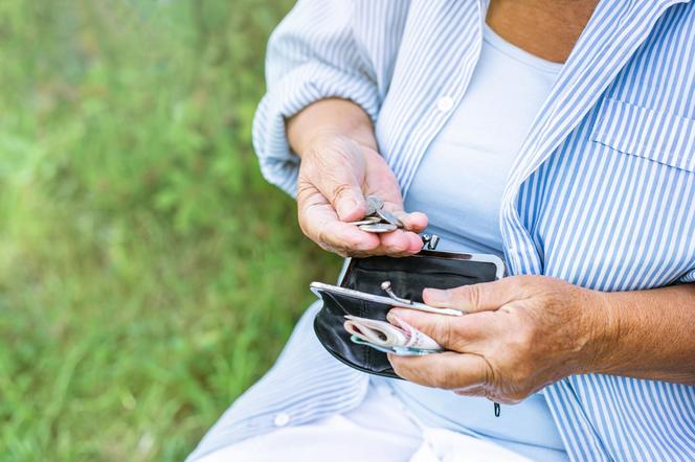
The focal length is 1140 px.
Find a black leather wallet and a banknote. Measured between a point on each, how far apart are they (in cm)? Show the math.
Black leather wallet: pixel (378, 302), depth: about 72.1 cm
Banknote: pixel (389, 336), depth: about 69.3 cm
Gap across the image: about 2.0 cm
Depth gap = 72.1 - 69.3 = 2.8 cm
Total distance = sqrt(gap across the image^2 + depth gap^2) = sqrt(2.0^2 + 2.8^2) = 3.4 cm
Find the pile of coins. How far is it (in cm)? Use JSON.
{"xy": [377, 217], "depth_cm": 77.9}
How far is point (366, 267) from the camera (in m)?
0.795
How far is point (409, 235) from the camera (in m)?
0.759
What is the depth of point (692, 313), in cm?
76.0
